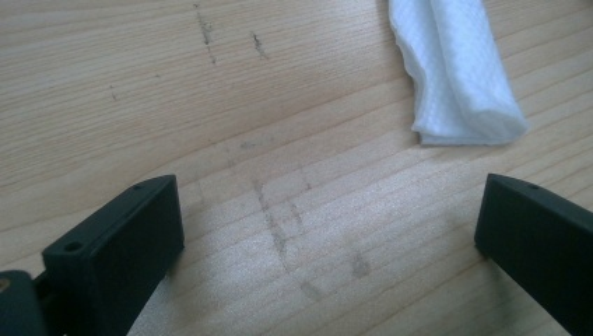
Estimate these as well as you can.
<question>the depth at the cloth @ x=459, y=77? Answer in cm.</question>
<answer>about 11.1 cm</answer>
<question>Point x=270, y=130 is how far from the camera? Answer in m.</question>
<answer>about 0.118 m</answer>
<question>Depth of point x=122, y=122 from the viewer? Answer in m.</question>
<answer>about 0.120 m</answer>
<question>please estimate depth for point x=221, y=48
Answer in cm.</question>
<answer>about 13.6 cm</answer>
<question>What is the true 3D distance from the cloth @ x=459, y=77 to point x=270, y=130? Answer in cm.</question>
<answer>about 7.3 cm</answer>
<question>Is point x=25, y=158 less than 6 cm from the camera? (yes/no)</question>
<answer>no</answer>
